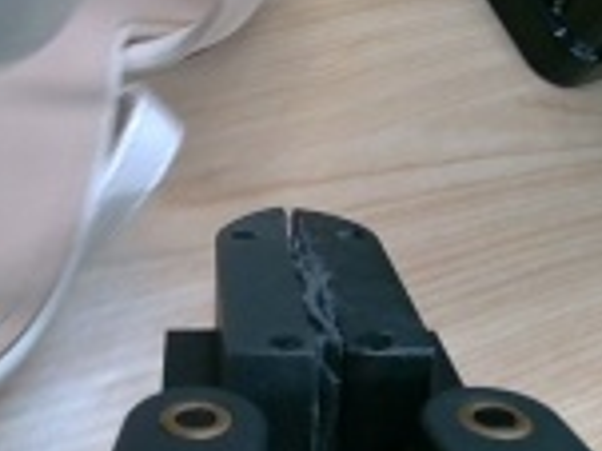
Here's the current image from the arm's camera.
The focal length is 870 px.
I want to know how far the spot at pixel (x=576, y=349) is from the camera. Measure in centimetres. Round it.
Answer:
roughly 22 centimetres
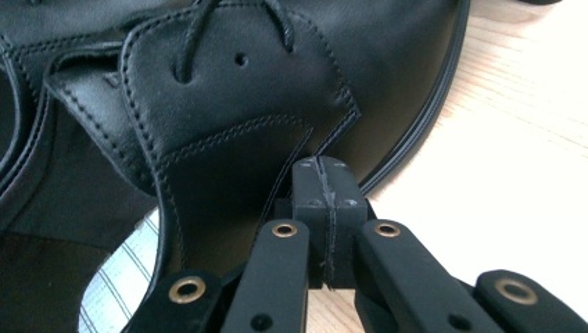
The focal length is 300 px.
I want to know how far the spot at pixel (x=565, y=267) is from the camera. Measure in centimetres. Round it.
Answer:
roughly 12 centimetres
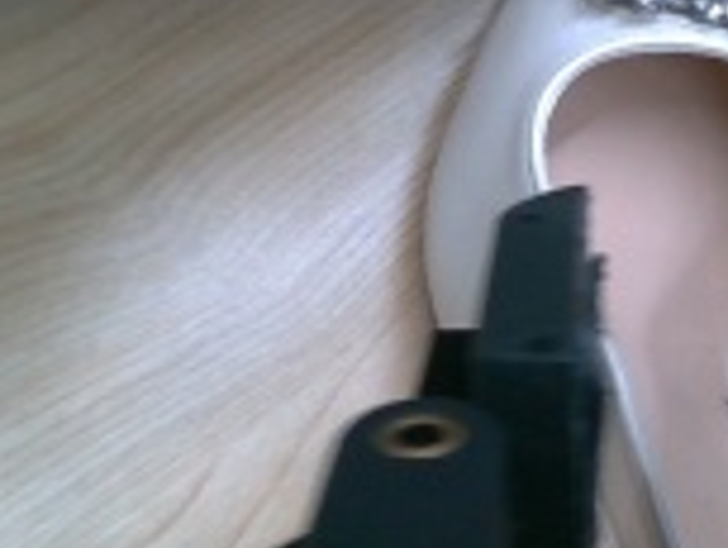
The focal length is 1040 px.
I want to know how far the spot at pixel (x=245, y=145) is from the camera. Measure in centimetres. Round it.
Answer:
roughly 21 centimetres
